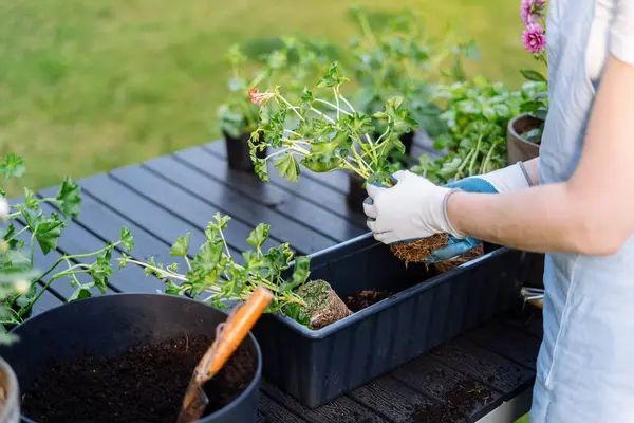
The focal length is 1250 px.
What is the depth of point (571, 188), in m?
1.612
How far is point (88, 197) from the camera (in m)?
2.585
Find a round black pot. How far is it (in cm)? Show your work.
Pixel: (241, 152)
Edges: (225, 132), (253, 169)
Size in pixels = √((253 − 225)² + (169 − 132)²) = 46 px
Actual size ≈ 10.0 cm
Depth = focal length × actual size ÷ size in pixels = 1250 × 10.0 ÷ 46 = 271.7 cm
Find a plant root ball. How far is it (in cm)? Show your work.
Pixel: (420, 247)
Edges: (394, 255), (448, 239)
Size in pixels = √((448 − 394)² + (255 − 239)²) = 56 px
Actual size ≈ 9.0 cm
Depth = focal length × actual size ÷ size in pixels = 1250 × 9.0 ÷ 56 = 200.9 cm
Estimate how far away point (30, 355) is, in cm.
170.3
